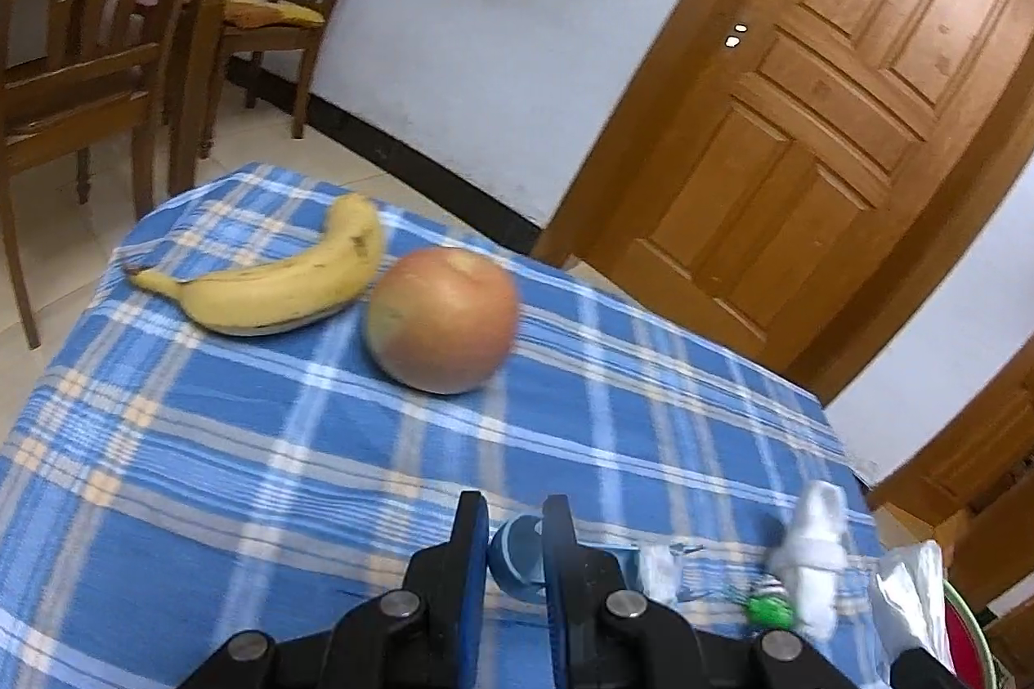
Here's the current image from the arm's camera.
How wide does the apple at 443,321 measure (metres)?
0.068 m.
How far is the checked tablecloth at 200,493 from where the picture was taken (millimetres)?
154 mm.
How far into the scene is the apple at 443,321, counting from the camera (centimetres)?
20.2 cm.
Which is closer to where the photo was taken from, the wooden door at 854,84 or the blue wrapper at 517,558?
The blue wrapper.
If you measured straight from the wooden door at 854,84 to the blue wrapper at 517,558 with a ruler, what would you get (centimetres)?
157.8 cm.
